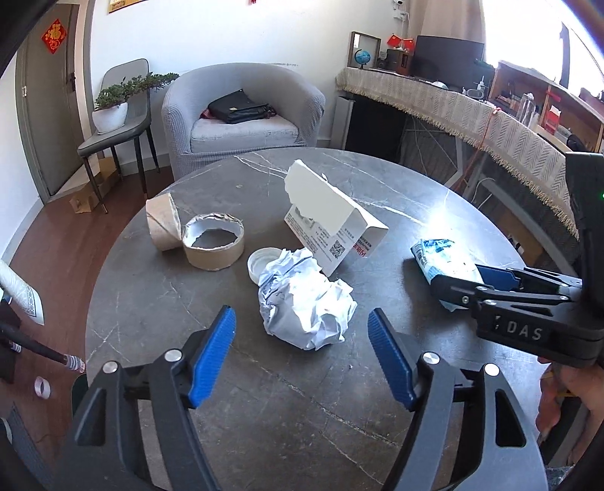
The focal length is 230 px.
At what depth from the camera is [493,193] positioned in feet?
2.563

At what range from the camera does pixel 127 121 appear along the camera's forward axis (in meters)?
0.884

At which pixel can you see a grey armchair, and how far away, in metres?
(245,135), 0.867 metres

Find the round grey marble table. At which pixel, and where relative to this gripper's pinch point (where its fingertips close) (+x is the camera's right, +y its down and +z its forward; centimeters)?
[242, 408], offset (-3.1, 5.0, -3.0)

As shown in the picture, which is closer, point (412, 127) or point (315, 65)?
point (315, 65)

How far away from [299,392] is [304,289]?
59 mm

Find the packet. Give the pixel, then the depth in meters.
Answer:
(438, 257), 0.170 meters

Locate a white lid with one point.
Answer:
[262,261]

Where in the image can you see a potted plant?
(113, 110)

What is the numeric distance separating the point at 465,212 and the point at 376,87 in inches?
45.24

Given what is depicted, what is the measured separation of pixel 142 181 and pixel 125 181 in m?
0.457

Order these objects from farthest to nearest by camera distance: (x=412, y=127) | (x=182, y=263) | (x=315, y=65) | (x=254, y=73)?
1. (x=412, y=127)
2. (x=315, y=65)
3. (x=254, y=73)
4. (x=182, y=263)

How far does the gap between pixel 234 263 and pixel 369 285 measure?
103mm

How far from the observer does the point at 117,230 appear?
2.930 ft

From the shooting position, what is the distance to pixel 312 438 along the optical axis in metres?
0.092

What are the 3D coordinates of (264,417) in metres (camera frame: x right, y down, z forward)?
(-0.019, 0.088, 0.098)

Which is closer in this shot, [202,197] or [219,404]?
[219,404]

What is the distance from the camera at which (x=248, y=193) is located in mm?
241

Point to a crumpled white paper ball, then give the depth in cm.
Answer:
(302, 298), 11.8 cm

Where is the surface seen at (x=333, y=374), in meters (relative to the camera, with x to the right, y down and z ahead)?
(0.019, 0.071, 0.120)

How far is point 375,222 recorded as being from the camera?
16.1 cm

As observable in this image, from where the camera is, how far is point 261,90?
1.072 meters

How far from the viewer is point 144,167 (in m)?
1.298
